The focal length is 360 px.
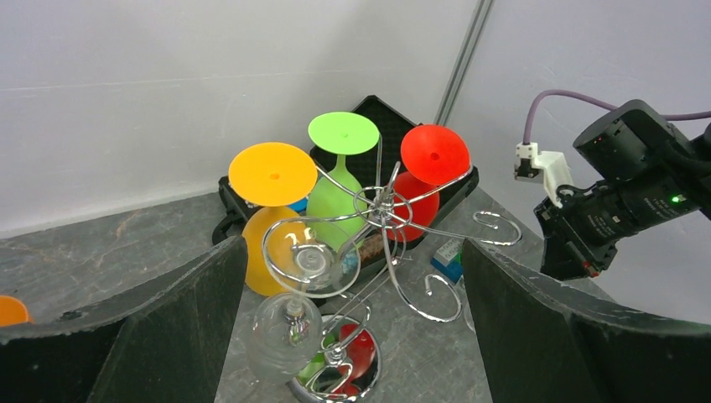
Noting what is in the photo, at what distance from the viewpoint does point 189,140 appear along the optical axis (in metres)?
0.699

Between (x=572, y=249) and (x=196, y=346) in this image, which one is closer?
(x=196, y=346)

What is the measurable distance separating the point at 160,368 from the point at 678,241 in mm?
879

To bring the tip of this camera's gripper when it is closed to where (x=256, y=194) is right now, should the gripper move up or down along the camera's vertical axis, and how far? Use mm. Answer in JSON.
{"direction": "up", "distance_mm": 26}

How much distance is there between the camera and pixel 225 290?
123mm

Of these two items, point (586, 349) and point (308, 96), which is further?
point (308, 96)

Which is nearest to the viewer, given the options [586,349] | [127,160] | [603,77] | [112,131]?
[586,349]

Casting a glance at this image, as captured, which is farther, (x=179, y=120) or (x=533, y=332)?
(x=179, y=120)

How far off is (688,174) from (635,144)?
0.164 feet

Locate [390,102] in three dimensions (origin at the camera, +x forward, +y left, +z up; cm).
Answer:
(94.1, -7.5, 26.0)

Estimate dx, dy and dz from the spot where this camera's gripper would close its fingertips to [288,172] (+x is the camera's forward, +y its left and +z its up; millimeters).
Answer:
(171, 62, 45)

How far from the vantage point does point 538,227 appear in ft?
2.937

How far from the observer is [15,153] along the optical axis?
554mm

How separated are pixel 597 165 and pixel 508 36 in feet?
2.041

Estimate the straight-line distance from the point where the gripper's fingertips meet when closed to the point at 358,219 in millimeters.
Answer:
210

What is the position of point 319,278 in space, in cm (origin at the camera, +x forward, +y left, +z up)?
(25.3, 3.0, -5.3)

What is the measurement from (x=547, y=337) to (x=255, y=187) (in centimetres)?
26.1

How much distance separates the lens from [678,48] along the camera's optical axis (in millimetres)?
615

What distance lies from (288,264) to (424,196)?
197mm

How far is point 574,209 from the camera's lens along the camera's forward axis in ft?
1.338

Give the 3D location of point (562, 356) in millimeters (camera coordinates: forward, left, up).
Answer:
(77, -43, -33)

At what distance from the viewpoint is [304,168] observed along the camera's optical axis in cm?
32.4

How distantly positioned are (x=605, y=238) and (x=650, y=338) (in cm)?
40.8

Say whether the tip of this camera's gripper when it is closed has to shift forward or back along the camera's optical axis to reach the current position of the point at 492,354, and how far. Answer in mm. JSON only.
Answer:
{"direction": "back", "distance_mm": 33}

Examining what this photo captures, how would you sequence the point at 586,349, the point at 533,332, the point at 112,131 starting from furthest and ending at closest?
the point at 112,131 → the point at 533,332 → the point at 586,349

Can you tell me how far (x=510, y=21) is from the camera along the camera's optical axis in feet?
2.780

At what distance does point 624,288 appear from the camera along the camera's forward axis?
0.776 m
